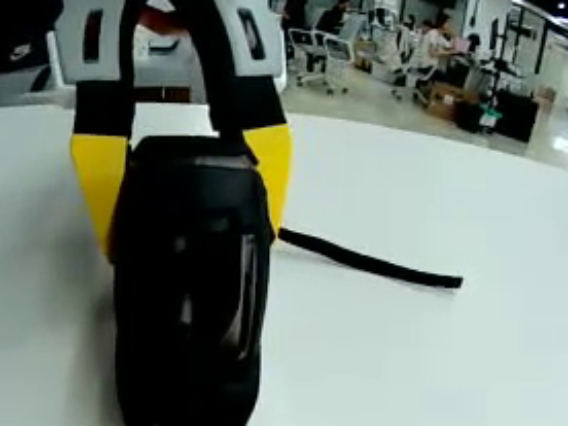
the surface at (x=373, y=48)/the surface at (x=373, y=247) closer to camera: The surface at (x=373, y=247)
Distance (the surface at (x=424, y=128), the surface at (x=389, y=9)): 2.63 m
3D distance between the surface at (x=81, y=149) and the surface at (x=531, y=103): 5.00 m
depth to the surface at (x=81, y=149): 0.15 m
closest to lens, the surface at (x=389, y=9) or the surface at (x=406, y=163): The surface at (x=406, y=163)
est. distance the surface at (x=406, y=163) to the surface at (x=373, y=247): 0.19 m
